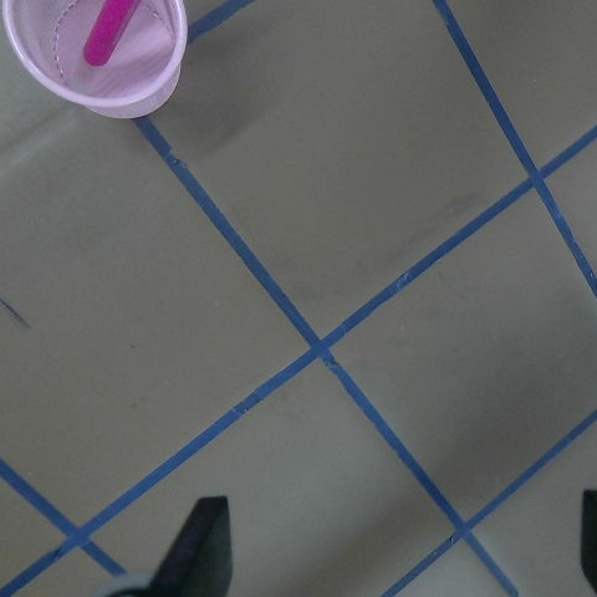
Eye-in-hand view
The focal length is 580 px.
Please report the distance between the fingertips and the cup. Measure in cm. Round it. Answer in a sentence.
I'd put it at 41 centimeters.
